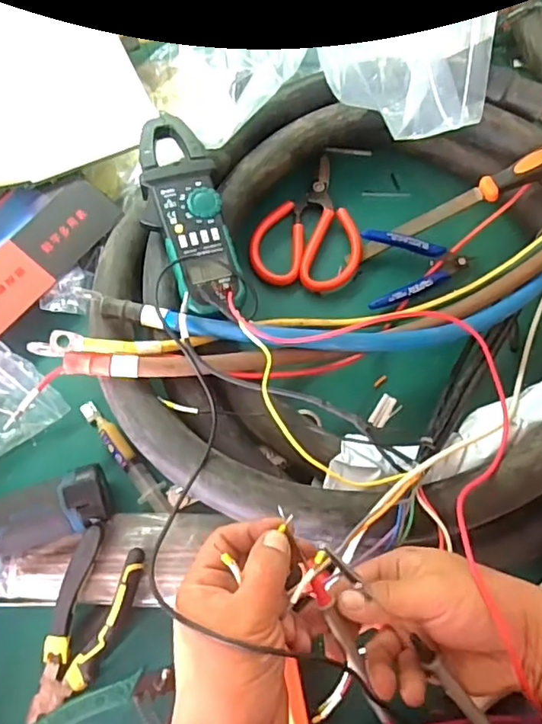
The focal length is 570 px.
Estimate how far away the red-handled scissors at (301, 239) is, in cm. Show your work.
Opposite edges: (330, 172), (248, 259)
True span parallel to the image plane ≈ 12.8 cm
Apparent span = √((330 − 248)² + (259 − 172)²) = 120 px
Depth = focal length × true span / apparent span = 570 × 12.8 / 120 = 60.8 cm
